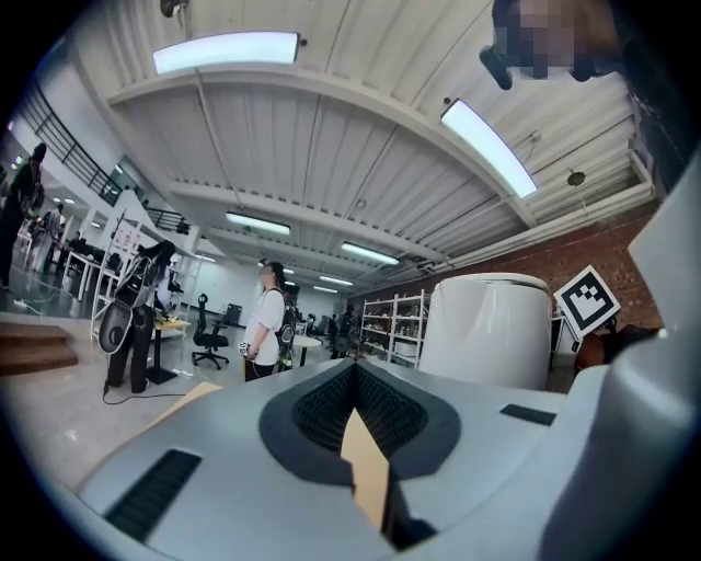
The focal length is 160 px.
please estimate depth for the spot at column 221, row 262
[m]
4.543m
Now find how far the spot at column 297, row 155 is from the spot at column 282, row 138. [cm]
26.2cm
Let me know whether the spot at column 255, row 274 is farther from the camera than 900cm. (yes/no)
No
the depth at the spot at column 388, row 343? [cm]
404.5cm
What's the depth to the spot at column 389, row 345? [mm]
3817mm
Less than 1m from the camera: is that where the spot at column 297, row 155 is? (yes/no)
No
